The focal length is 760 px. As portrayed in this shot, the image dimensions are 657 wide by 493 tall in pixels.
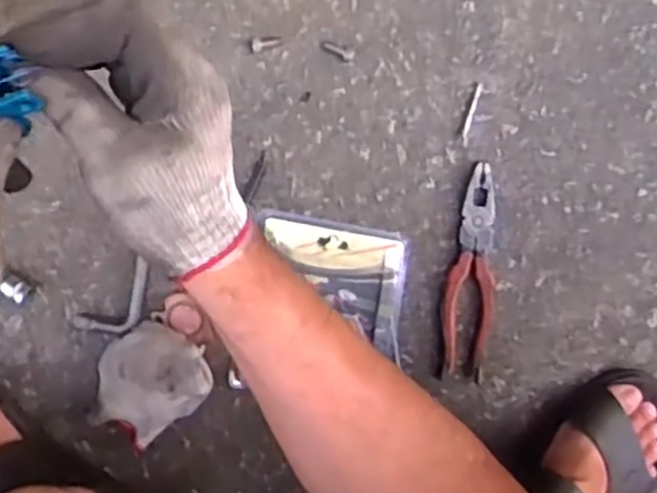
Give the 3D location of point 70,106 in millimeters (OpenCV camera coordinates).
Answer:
(-107, -58, 315)

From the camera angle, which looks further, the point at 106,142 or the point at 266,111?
the point at 266,111

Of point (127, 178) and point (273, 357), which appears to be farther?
point (273, 357)

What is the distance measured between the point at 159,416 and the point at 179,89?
1.496 feet

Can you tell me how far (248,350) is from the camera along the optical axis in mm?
383

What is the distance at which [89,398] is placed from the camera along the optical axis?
71.7cm

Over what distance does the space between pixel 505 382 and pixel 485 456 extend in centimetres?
31.0

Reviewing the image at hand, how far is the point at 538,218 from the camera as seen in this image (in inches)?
27.54

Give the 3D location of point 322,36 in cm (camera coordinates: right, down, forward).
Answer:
(-0.5, -18.5, 67.2)

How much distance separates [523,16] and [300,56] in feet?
0.667

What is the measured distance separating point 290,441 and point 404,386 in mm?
69

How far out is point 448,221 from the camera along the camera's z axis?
692 mm

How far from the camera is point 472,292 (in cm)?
69.9

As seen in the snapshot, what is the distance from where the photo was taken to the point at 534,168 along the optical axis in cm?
69.3

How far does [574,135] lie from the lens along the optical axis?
693 mm

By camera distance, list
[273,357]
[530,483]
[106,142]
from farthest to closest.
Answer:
[530,483], [273,357], [106,142]

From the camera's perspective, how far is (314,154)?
687 millimetres

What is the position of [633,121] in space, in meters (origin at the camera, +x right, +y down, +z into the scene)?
(0.278, -0.114, 0.694)

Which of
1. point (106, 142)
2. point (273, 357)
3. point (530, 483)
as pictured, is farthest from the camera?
point (530, 483)

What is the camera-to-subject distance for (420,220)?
2.292ft

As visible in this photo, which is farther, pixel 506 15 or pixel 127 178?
pixel 506 15

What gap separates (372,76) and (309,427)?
376 mm

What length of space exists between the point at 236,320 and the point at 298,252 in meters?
0.312
